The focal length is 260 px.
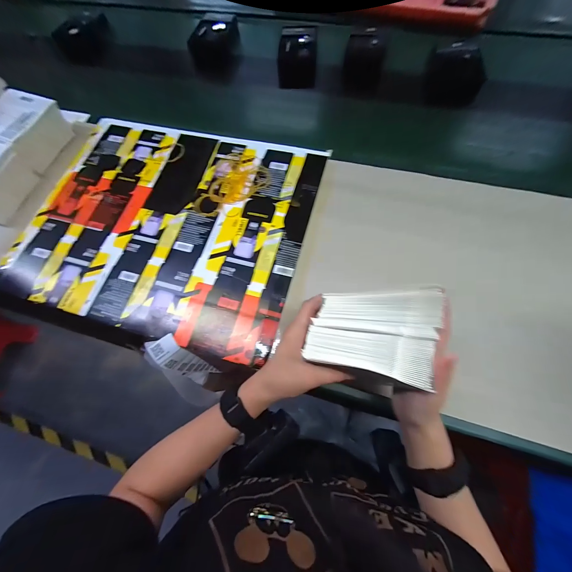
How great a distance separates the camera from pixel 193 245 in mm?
436

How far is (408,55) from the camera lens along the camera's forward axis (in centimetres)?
55.5

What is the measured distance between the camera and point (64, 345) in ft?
4.08

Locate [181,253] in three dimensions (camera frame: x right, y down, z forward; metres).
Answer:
(-0.174, -0.055, 0.433)

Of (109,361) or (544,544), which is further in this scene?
(109,361)

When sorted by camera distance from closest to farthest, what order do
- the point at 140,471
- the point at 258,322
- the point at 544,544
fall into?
the point at 140,471 → the point at 258,322 → the point at 544,544

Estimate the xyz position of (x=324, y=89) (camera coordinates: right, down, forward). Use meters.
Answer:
(0.090, -0.467, 0.615)

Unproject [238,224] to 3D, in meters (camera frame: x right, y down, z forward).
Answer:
(-0.082, -0.106, 0.444)

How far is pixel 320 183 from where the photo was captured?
459mm

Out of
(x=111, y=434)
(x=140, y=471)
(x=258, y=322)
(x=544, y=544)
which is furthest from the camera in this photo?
(x=111, y=434)

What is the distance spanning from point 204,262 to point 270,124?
490 millimetres

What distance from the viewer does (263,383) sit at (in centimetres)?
28.2

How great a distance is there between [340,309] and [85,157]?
607 millimetres

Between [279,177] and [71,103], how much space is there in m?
0.92

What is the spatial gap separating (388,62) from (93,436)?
1.65 metres

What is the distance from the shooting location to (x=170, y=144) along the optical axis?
522mm

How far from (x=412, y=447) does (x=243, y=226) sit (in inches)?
15.01

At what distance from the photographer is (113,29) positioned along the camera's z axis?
68.5 centimetres

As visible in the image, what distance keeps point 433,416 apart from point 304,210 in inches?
13.37

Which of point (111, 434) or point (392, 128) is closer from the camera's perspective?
point (392, 128)

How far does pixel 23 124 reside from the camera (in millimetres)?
463

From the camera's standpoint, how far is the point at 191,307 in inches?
15.67

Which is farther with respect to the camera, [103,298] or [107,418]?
[107,418]
